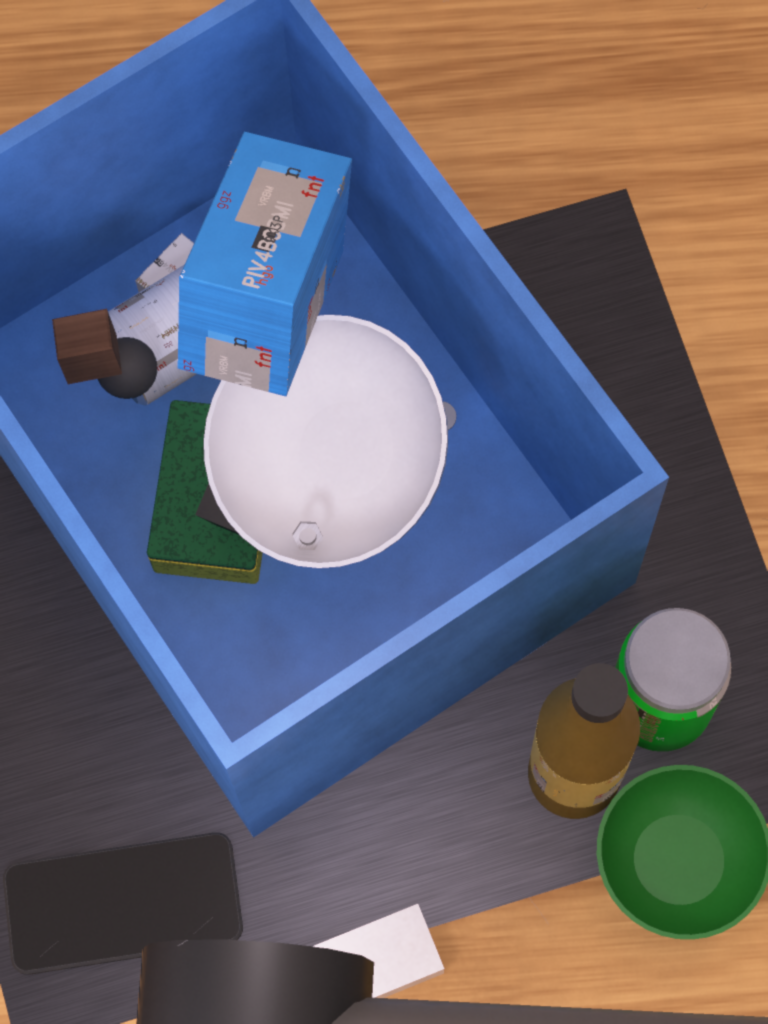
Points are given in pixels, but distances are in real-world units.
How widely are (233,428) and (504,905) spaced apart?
346 millimetres

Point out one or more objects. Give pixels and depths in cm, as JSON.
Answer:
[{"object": "block", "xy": [86, 346], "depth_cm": 146.0}, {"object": "bowl", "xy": [683, 852], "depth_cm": 149.3}]

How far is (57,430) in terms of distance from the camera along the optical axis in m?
1.587

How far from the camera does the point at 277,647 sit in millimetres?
1539

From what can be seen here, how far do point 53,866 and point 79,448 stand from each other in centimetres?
28.2

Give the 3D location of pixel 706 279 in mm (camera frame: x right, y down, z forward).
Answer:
(221, -159, 1616)

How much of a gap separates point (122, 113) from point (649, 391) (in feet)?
1.318

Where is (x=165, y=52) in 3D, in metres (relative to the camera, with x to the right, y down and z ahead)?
(-0.132, -0.278, 1.428)

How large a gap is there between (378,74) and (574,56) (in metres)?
0.139

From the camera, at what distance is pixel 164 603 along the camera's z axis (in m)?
1.549

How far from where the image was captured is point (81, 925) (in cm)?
148.1

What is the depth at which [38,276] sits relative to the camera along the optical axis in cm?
157.8

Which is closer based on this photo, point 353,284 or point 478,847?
point 478,847

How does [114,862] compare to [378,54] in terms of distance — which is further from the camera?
[378,54]

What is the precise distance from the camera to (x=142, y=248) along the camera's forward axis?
162.6 cm

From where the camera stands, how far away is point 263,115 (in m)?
1.576

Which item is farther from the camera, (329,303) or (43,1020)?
(329,303)

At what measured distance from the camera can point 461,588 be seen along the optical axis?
5.082 ft
